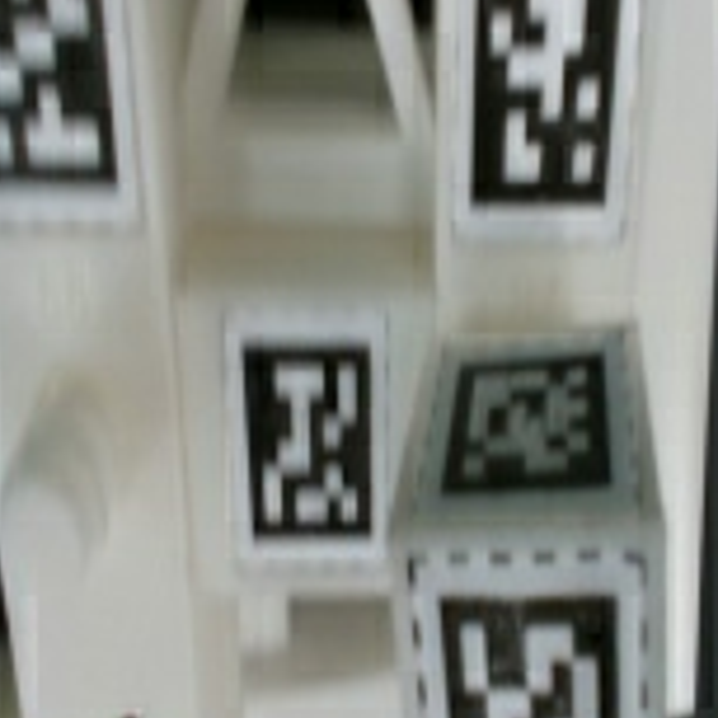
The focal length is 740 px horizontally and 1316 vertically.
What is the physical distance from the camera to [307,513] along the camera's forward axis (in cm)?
12.3

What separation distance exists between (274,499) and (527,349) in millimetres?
45

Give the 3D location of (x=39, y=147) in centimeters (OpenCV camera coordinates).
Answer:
(-4.5, -1.7, 11.1)

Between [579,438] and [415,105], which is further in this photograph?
[415,105]

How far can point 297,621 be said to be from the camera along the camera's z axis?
229 millimetres

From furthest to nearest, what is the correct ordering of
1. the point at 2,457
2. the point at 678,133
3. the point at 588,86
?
the point at 678,133 > the point at 2,457 > the point at 588,86

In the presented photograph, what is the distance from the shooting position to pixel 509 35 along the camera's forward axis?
0.102 m

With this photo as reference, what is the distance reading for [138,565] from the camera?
0.127 m

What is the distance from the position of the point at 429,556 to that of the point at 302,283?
0.041 meters

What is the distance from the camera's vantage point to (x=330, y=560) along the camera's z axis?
0.126 meters

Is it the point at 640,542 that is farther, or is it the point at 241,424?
the point at 241,424

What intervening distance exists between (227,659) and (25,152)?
2.71 inches

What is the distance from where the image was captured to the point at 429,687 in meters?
0.088

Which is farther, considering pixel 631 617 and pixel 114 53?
pixel 114 53

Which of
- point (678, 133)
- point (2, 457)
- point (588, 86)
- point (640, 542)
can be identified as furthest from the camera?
point (678, 133)

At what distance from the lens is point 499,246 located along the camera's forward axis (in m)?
0.109

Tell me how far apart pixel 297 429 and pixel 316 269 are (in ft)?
0.049

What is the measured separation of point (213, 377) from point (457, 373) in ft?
0.130

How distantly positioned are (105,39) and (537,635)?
74 millimetres

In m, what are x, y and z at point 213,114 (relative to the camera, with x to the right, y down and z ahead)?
(-0.022, -0.021, 0.117)

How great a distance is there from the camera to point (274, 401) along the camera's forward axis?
119mm

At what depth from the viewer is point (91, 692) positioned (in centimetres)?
13.4

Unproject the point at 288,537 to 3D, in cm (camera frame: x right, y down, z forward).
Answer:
(-1.2, 1.7, 12.5)
